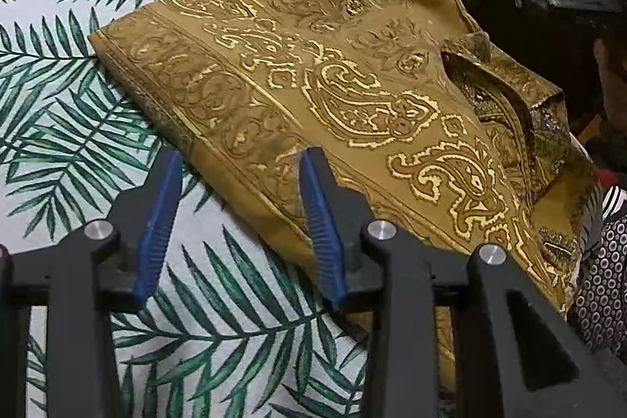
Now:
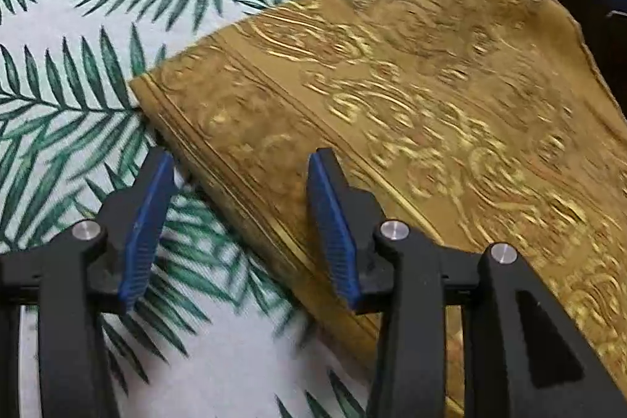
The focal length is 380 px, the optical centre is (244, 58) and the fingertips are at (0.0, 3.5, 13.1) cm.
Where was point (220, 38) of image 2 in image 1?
[149, 7]
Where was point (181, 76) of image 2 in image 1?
[122, 29]
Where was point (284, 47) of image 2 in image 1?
[192, 11]
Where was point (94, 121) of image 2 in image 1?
[63, 64]
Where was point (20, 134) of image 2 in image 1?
[11, 74]
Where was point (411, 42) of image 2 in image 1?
[291, 6]
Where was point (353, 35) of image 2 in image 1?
[245, 4]
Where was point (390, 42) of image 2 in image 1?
[273, 7]
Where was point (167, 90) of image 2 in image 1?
[112, 38]
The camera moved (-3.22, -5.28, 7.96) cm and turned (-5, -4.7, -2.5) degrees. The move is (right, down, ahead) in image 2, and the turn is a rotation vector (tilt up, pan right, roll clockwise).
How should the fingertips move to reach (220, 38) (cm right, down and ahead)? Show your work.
Same point in image 1: (149, 7)
Lens distortion: small
Without the rotation = (149, 7) rotated by (5, 4.7, 2.5) degrees = (183, -30)
Shift in y = -30 - 38 = -68 px
Pixels from centre = -30 - 58 = -88 px
Depth = (focal length * move down - pixels from centre * move ahead) / shift = (380 * (-5.28) - (-88) * 7.96) / (-68) = (-2006.4 - (-700.48)) / (-68) = -1305.92 / (-68) = 19.2 cm
Right of the camera = (x - centre x) * depth / focal length = (220 - 244) * 19.2 / 380 = -1.2 cm
Down from the camera = (y - centre y) * depth / focal length = (38 - 58) * 19.2 / 380 = -1.0 cm
Offset = (right, down, depth) - fingertips = (-1.2, -1.0, 19.2) - (0.0, 3.5, 13.1) = (-1.2, -4.5, 6.1) cm
Would closing now pinch that exact spot? no
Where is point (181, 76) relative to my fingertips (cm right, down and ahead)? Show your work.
Same point in image 1: (122, 29)
Lens distortion: small
Without the rotation = (122, 29) rotated by (5, 4.7, 2.5) degrees = (157, -8)
Shift in y = -8 - 76 = -84 px
Pixels from centre = -8 - 58 = -66 px
Depth = (focal length * move down - pixels from centre * move ahead) / shift = (380 * (-5.28) - (-66) * 7.96) / (-84) = (-2006.4 - (-525.36)) / (-84) = -1481.04 / (-84) = 17.6 cm
Right of the camera = (x - centre x) * depth / focal length = (181 - 244) * 17.6 / 380 = -2.9 cm
Down from the camera = (y - centre y) * depth / focal length = (76 - 58) * 17.6 / 380 = 0.8 cm
Offset = (right, down, depth) - fingertips = (-2.9, 0.8, 17.6) - (0.0, 3.5, 13.1) = (-2.9, -2.7, 4.5) cm
Would closing now pinch that exact spot? no
